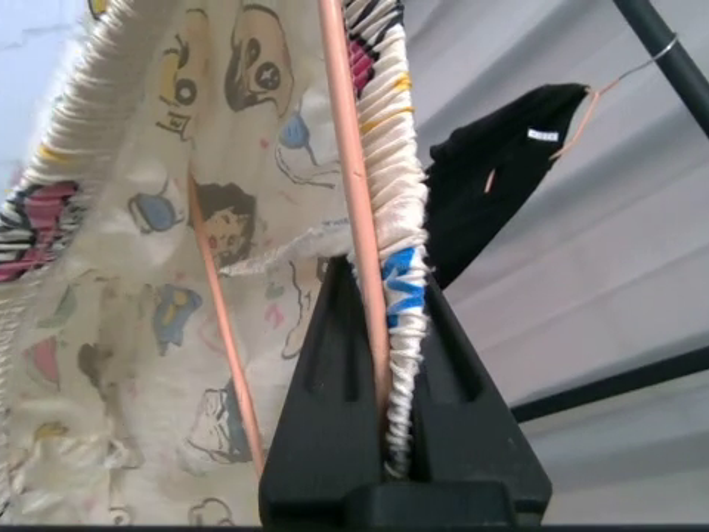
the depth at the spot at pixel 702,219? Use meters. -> ~1.04 m
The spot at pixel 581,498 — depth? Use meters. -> ~1.13 m
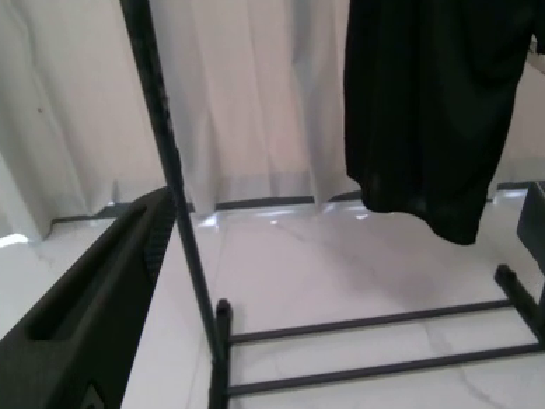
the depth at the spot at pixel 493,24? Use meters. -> ~0.57 m
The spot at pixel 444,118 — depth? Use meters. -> ~0.67 m
